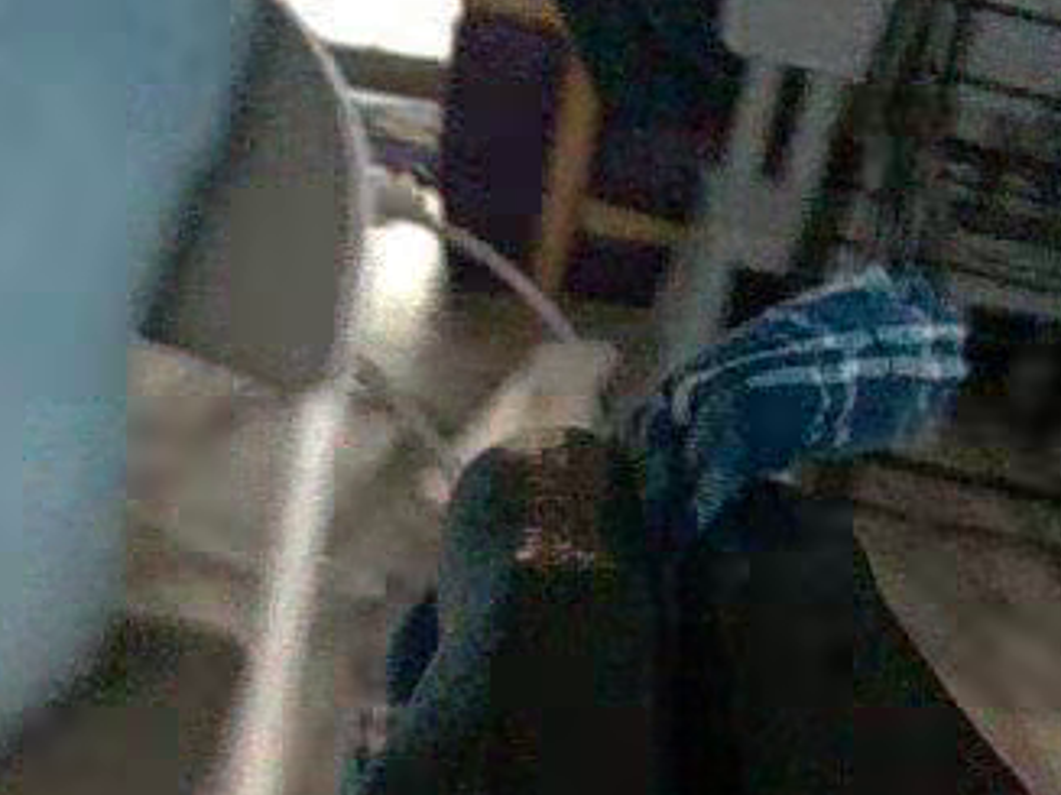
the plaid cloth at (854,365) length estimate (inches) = 1
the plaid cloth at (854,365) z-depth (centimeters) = 8
